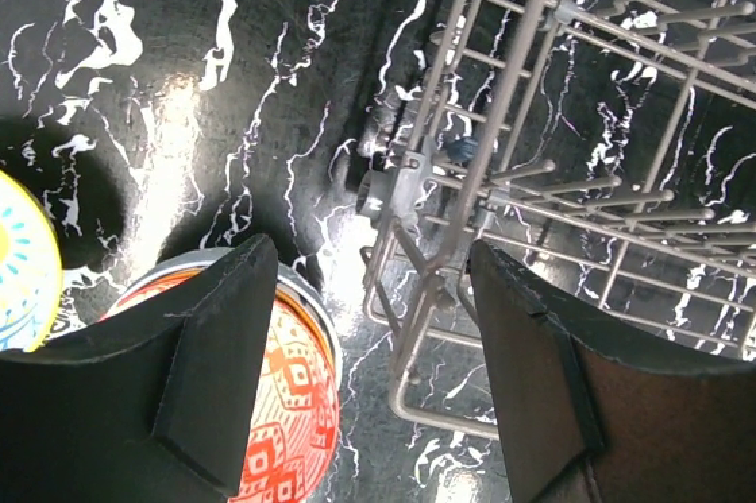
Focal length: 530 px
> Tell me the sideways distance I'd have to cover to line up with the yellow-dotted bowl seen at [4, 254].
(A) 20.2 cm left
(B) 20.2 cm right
A
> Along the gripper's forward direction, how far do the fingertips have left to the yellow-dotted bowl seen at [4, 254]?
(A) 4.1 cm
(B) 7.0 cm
B
